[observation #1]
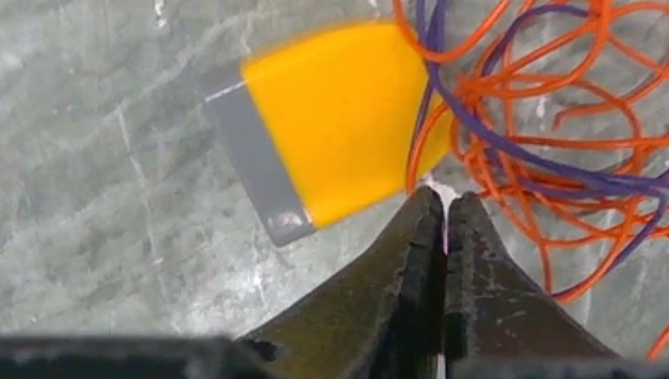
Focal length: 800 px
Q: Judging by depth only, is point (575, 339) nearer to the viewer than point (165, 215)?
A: yes
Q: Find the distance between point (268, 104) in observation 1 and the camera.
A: 7.2in
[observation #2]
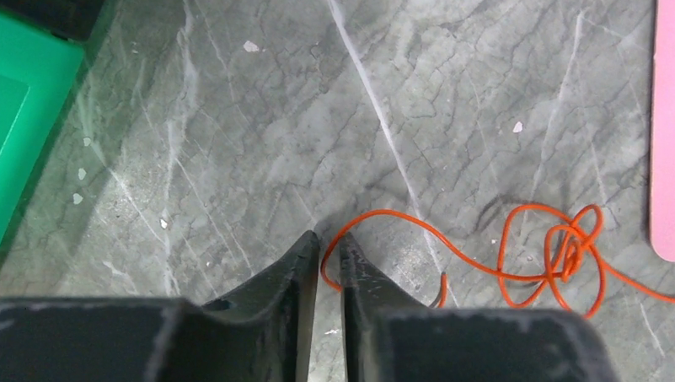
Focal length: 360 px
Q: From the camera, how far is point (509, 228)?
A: 6.0in
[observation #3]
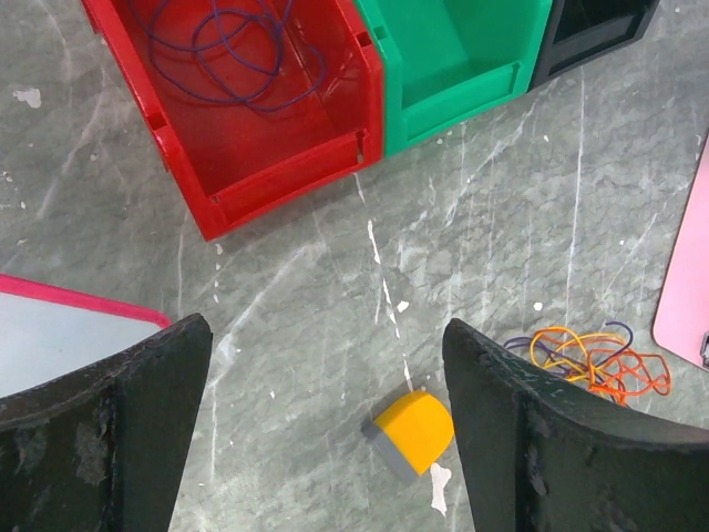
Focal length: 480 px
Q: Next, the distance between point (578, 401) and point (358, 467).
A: 10.4in
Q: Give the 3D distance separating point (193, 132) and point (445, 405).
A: 9.8in
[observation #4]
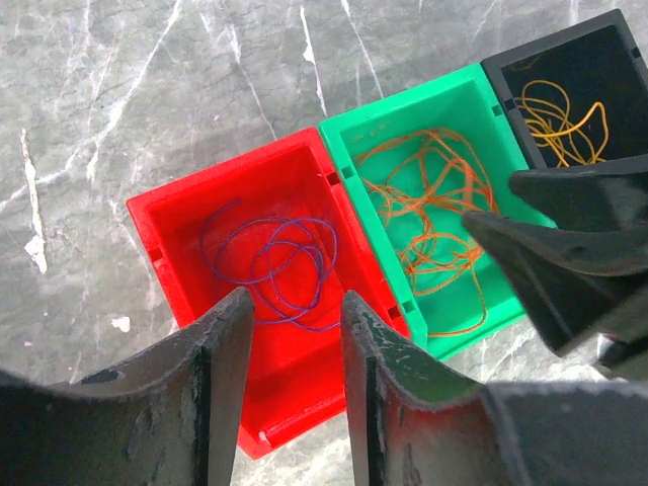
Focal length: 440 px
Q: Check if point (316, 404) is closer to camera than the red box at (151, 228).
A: no
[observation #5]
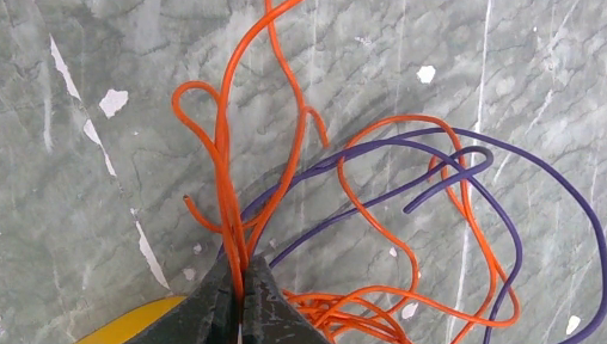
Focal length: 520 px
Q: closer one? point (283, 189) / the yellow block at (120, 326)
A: the yellow block at (120, 326)
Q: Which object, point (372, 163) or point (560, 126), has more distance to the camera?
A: point (560, 126)
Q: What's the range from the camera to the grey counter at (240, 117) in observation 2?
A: 5.6in
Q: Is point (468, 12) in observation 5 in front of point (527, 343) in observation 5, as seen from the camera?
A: yes
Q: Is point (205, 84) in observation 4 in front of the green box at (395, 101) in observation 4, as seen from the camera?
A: no
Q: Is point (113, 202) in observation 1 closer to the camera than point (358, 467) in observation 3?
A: yes
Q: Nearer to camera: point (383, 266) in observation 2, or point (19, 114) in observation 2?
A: point (19, 114) in observation 2
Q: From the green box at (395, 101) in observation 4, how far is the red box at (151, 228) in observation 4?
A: 6.5in
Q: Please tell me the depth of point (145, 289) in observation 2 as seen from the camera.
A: 6.2in
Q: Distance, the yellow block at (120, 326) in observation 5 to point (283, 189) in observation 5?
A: 2.7in
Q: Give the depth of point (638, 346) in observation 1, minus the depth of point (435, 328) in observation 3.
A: -3.9in
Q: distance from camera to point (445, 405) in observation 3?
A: 13.4in
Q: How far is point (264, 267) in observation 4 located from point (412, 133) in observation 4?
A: 6.0in
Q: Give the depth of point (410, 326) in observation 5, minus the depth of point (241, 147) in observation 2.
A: 2.9in
